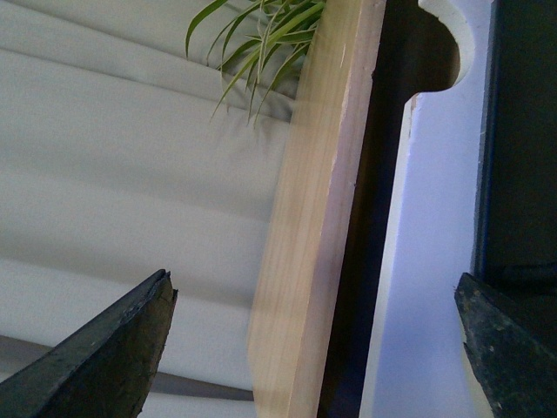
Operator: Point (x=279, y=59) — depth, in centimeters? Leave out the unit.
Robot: 42.9
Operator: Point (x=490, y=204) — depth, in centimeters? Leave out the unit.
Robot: 10.0
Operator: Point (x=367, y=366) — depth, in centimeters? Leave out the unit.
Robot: 9.6
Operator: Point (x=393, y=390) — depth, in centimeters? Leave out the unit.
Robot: 9.3
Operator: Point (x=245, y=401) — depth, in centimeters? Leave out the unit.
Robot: 39.3
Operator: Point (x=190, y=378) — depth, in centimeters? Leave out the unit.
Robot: 38.7
